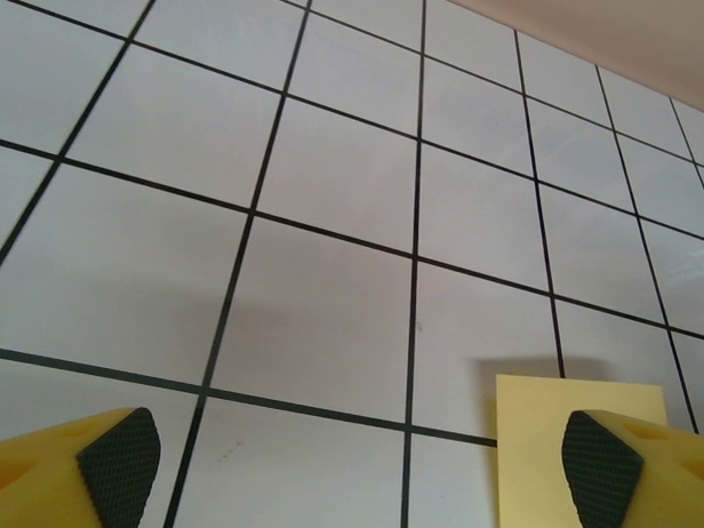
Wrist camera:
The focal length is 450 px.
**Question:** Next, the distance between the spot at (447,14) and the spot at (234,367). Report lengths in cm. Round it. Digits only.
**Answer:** 38

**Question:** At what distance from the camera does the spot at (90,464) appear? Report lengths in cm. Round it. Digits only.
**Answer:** 7

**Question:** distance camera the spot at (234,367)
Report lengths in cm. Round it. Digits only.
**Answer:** 21

